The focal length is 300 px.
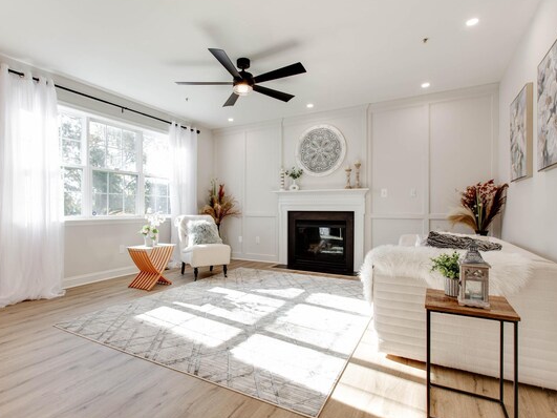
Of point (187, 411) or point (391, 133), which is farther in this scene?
point (391, 133)

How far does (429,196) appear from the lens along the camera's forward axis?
14.9ft

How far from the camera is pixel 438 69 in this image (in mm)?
3759

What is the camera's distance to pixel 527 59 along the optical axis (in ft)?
9.62

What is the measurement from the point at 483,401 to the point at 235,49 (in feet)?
11.2

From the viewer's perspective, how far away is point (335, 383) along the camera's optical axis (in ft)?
5.83

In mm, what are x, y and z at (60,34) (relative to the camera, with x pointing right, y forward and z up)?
(-2119, 2758, 1692)

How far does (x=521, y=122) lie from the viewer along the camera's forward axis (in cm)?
298

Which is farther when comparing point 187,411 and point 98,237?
point 98,237

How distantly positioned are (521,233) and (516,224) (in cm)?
23

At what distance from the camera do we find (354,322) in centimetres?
275

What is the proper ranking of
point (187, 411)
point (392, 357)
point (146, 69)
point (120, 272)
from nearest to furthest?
point (187, 411), point (392, 357), point (146, 69), point (120, 272)

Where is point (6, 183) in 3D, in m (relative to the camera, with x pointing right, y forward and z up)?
(-2.99, 3.09, 0.28)

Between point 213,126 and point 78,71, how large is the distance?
2776 millimetres

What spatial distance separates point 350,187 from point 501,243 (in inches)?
92.0

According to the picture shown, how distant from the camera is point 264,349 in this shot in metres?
2.19

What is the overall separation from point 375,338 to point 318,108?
12.5ft

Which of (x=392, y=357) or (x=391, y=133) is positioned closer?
(x=392, y=357)

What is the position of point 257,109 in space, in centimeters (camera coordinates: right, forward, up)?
(-37, 506, 169)

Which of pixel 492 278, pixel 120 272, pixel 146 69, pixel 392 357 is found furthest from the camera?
pixel 120 272

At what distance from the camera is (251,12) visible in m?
2.54

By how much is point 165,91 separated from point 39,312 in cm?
315

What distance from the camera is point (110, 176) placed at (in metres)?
4.35
